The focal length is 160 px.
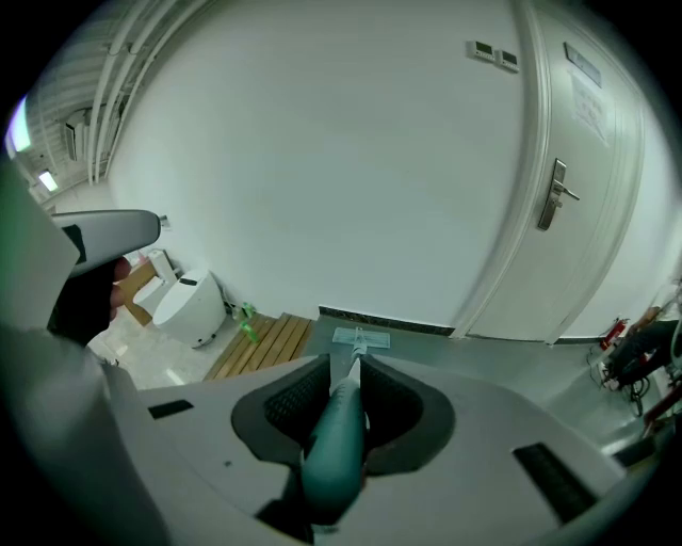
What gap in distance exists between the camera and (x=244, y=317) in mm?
1652

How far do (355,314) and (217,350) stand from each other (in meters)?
1.428

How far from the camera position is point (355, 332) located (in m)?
1.150

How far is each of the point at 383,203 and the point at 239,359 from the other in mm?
1554

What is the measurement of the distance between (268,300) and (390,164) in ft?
4.551

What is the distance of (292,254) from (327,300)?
418 millimetres

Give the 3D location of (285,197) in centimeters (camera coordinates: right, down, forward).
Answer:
(-31.1, -41.6, 80.4)

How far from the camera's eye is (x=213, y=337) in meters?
1.406

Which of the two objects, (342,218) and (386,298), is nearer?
(342,218)

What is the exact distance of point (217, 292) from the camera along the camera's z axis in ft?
4.925

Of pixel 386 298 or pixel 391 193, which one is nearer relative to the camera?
pixel 391 193

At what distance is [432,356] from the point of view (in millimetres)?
954

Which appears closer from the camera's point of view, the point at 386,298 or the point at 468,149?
the point at 468,149

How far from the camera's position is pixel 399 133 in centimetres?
51.8

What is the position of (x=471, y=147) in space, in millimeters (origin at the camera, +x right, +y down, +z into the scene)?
(538, -526, 456)

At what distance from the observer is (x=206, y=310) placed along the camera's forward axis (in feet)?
4.328

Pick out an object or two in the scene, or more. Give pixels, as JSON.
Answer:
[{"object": "flat mop handle", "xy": [337, 433]}]

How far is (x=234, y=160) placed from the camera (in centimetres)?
73.0
